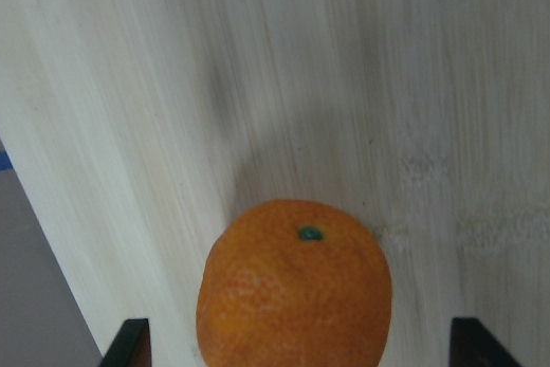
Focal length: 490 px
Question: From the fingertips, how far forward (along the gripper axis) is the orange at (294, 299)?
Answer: 1.1 centimetres

